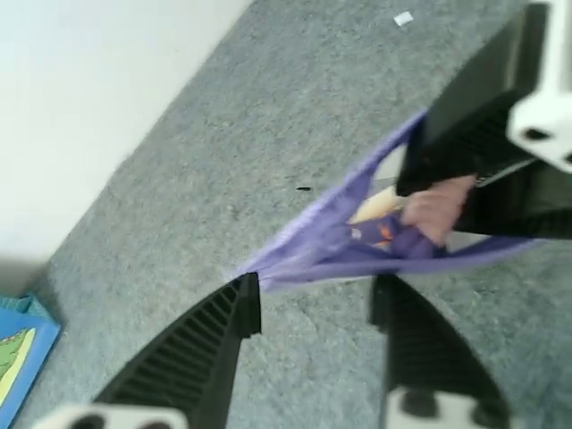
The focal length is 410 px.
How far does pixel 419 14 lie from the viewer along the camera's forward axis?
0.320 metres

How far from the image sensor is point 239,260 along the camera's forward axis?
0.335m

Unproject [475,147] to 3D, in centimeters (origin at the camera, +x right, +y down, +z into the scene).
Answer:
(4.4, -1.5, 9.2)

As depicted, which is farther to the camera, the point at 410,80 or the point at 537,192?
the point at 410,80

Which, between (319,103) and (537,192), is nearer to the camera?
(537,192)

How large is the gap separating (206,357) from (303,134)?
261 millimetres

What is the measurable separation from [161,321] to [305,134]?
20.2 centimetres

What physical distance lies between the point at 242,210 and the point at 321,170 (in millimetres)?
74

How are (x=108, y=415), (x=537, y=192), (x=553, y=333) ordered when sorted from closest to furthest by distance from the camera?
(x=108, y=415) < (x=537, y=192) < (x=553, y=333)

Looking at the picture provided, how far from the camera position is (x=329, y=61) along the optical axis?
0.337 metres

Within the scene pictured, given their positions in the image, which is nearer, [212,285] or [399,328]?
[399,328]

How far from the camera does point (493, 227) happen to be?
118 millimetres

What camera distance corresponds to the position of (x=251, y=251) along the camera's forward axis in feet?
1.088

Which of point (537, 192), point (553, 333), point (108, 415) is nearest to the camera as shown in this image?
point (108, 415)

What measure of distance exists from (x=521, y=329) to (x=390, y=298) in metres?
0.201

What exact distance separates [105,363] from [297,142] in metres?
0.261

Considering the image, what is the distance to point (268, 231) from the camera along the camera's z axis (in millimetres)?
329

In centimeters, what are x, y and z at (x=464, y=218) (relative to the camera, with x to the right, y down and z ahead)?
(5.6, 0.2, 12.3)

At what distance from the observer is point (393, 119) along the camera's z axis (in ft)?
1.020

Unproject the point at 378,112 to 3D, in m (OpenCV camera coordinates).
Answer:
(0.078, -0.077, 0.316)

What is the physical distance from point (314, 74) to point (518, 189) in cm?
25.5

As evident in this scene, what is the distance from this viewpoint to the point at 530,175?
4.32 inches

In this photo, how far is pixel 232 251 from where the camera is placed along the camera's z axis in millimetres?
339
